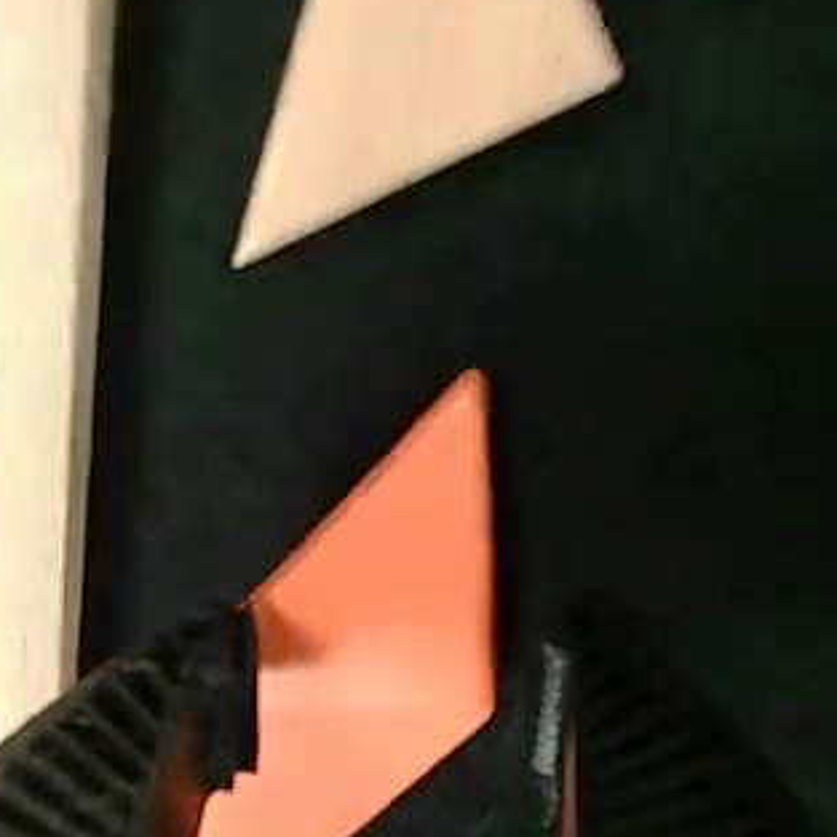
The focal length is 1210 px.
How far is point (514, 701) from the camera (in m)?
0.137
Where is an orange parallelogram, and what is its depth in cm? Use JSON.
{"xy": [362, 659], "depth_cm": 12.6}
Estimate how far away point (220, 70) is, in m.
0.104
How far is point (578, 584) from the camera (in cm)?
12.7
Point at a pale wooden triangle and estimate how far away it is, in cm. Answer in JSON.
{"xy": [426, 44], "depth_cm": 9.7}
